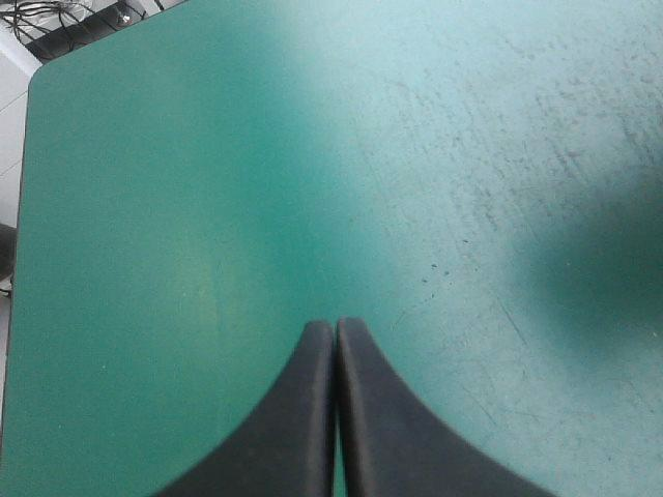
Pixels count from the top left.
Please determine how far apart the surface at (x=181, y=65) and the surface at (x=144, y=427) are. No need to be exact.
38 centimetres
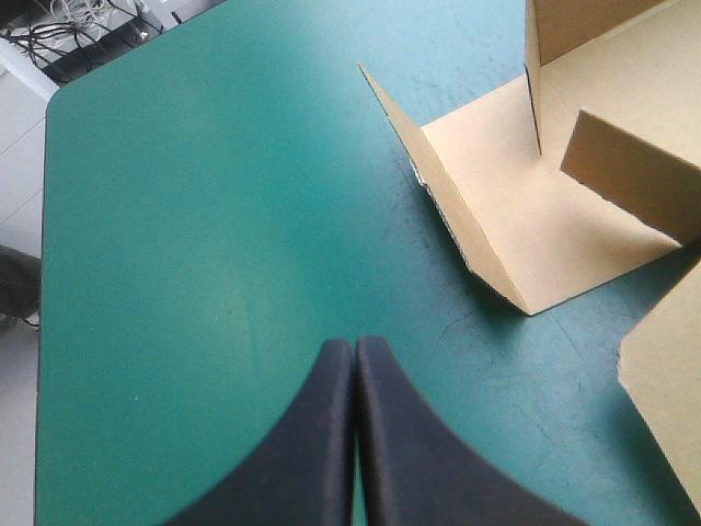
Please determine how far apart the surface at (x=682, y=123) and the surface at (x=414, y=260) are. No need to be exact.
21 centimetres
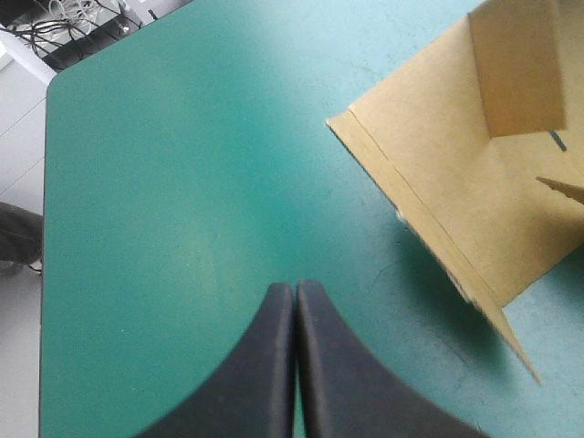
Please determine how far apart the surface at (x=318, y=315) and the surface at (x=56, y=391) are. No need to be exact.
42 centimetres
